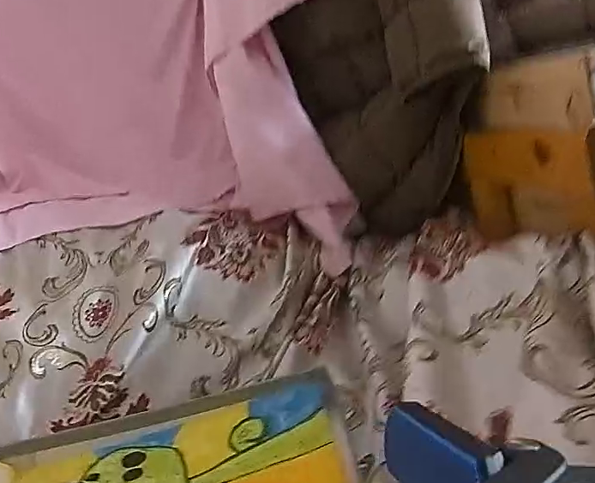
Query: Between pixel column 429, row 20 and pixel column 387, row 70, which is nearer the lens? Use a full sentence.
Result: Looking at pixel column 387, row 70 and pixel column 429, row 20, what sits nearer the lens is pixel column 429, row 20.
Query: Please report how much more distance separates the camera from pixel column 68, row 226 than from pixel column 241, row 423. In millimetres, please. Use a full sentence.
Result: The difference in camera distance, pixel column 68, row 226 minus pixel column 241, row 423, is 270 millimetres.
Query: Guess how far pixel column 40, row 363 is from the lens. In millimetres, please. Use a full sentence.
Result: The camera is separated from pixel column 40, row 363 by 645 millimetres.
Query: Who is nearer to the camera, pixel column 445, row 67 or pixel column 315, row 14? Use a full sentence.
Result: Of pixel column 315, row 14 and pixel column 445, row 67, the one nearer the lens is pixel column 445, row 67.
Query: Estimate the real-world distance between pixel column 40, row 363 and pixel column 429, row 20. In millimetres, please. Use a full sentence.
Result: The estimated distance from pixel column 429, row 20 to pixel column 40, row 363 is 554 millimetres.
